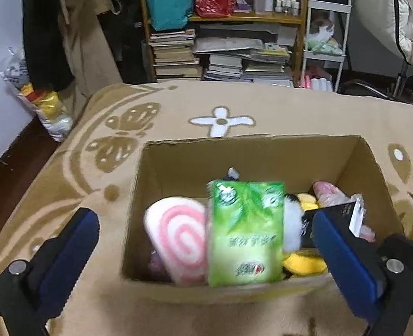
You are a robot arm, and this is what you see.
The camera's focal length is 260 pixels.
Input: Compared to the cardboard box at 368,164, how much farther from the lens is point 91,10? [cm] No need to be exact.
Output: 60
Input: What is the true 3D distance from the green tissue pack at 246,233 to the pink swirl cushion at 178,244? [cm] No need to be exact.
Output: 6
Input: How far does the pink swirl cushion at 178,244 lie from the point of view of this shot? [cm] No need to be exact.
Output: 20
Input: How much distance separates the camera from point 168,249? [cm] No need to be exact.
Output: 20
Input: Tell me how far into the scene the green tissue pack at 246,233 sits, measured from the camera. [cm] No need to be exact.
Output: 17
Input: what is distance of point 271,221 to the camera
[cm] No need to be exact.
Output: 18
